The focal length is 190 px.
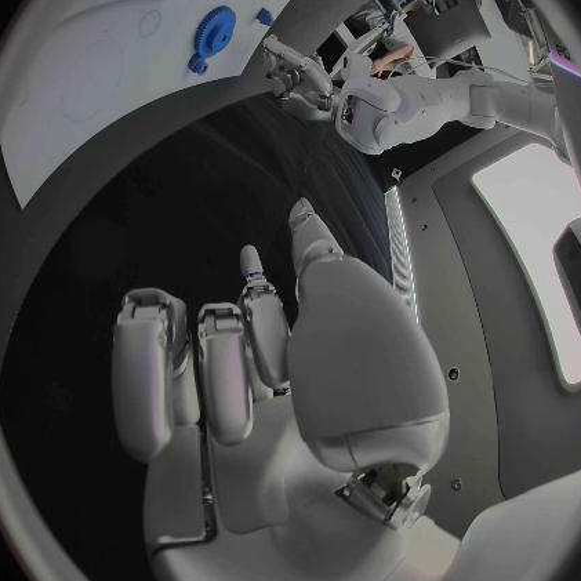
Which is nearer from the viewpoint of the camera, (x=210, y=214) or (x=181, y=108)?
(x=181, y=108)

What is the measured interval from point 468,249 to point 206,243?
200.8 centimetres

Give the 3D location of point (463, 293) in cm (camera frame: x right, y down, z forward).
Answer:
(143.0, 2.8, 113.6)

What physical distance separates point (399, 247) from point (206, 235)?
82.06 inches

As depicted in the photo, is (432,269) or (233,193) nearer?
(233,193)

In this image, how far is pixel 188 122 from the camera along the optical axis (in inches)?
10.35

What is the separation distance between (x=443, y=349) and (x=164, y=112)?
1.750 metres

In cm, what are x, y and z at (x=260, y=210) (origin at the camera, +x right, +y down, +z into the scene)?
(-12.7, -26.5, 73.6)

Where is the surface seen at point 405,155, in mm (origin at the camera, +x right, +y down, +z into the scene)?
(1691, -1620, 2155)

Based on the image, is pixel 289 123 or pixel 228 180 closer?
pixel 228 180

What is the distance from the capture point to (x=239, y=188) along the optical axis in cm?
68.4

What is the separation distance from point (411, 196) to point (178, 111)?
2.806m

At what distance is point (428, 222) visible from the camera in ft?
5.640

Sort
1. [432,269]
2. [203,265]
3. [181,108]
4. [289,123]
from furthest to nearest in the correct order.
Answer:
[432,269], [289,123], [203,265], [181,108]

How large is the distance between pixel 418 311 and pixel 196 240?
1727 mm

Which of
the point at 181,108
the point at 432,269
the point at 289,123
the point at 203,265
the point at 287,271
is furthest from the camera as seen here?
the point at 432,269

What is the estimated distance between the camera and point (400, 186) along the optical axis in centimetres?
243.9

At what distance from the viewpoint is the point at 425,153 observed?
6.531ft

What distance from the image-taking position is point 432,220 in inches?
66.16

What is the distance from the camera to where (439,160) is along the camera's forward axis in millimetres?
1874

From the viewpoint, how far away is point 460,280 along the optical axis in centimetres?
119.0

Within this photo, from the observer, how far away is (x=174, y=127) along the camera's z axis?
9.38 inches

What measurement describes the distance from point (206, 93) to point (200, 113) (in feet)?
0.151
